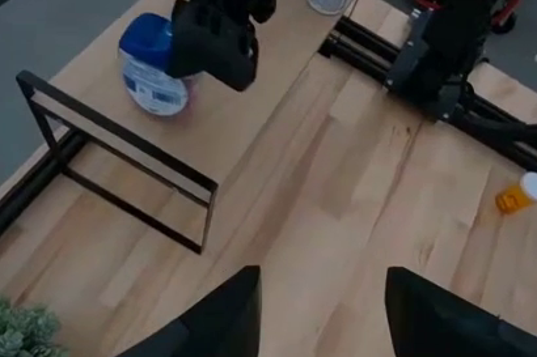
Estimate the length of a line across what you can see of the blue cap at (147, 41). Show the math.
Physical span ≈ 4.1 cm
Edge pixels: (140, 59), (158, 15)
Apparent span = √((158 - 140)² + (59 - 15)²) = 48 px
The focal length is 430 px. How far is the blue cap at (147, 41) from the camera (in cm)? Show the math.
Depth = focal length · physical span / apparent span = 430 · 4.1 / 48 = 36.7 cm
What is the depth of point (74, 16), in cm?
165.8
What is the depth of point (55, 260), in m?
0.483
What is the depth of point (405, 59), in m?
0.711
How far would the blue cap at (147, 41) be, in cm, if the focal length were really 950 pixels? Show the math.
Depth = focal length · physical span / apparent span = 950 · 4.1 / 48 = 81.1 cm
